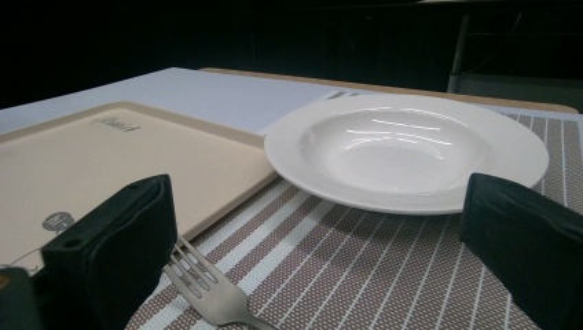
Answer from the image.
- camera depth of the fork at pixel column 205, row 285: 0.168 metres
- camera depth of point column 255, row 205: 0.237 metres
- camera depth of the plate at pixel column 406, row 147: 0.284 metres
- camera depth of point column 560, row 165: 0.261 metres
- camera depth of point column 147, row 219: 0.073 metres
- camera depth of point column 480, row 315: 0.143 metres
